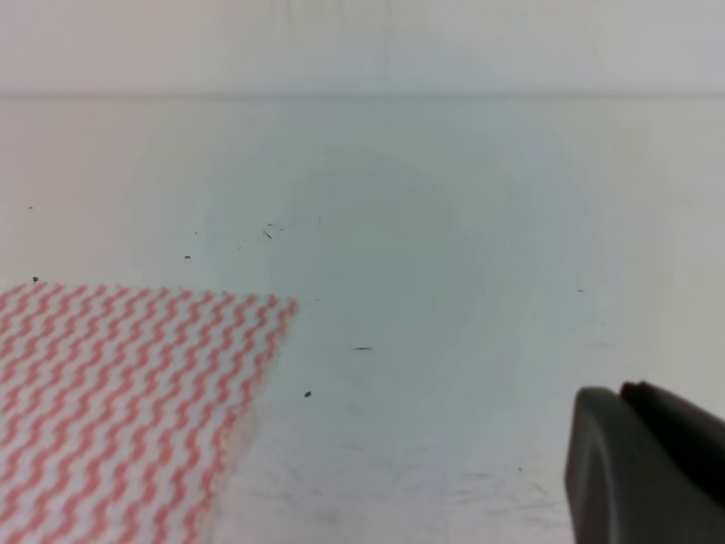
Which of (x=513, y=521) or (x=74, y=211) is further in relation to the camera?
(x=74, y=211)

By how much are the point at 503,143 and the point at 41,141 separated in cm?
42.7

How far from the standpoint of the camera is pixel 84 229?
19.75 inches

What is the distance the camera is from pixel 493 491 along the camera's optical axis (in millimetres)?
291

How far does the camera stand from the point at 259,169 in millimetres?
577

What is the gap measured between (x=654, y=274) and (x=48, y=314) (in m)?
0.365

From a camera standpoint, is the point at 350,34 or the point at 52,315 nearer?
the point at 52,315

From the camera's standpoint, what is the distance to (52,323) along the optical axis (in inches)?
15.87

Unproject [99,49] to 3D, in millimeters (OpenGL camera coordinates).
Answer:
(-266, 258, -738)

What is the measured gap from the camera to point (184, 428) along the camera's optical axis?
12.89 inches

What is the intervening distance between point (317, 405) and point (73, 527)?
0.389 feet

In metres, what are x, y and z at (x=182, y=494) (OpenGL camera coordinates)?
(-0.071, -0.086, -0.295)

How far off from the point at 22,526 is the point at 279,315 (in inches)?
6.74

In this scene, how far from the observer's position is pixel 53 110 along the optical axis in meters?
0.724

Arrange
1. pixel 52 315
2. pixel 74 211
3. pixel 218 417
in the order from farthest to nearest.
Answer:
1. pixel 74 211
2. pixel 52 315
3. pixel 218 417

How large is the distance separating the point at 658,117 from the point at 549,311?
1.110 ft

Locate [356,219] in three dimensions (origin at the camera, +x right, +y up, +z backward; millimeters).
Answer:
(5, 53, -498)

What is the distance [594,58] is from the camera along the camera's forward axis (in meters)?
0.670

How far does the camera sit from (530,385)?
0.344 meters

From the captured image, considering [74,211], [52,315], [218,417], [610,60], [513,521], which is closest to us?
[513,521]

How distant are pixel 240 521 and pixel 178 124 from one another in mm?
485

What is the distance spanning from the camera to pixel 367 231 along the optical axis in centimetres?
48.1

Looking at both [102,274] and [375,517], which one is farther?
[102,274]
